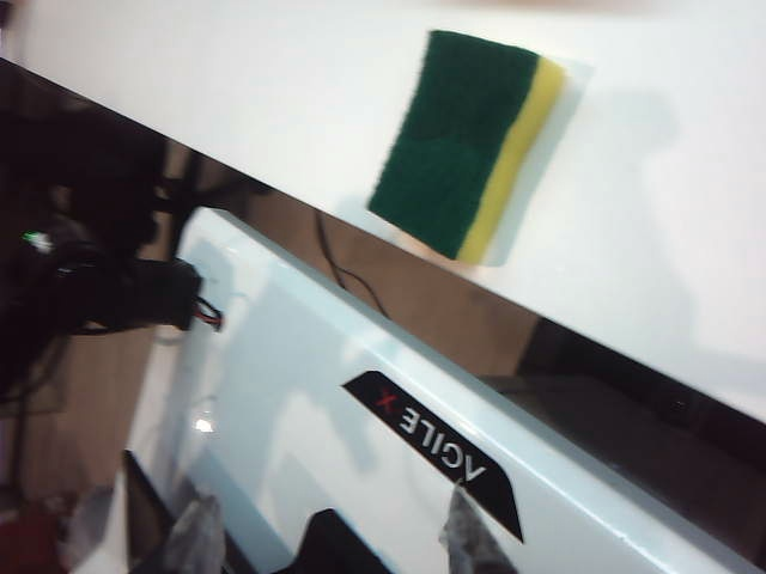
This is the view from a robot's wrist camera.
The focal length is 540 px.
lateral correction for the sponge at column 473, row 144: right
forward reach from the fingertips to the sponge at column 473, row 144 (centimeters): 20.3
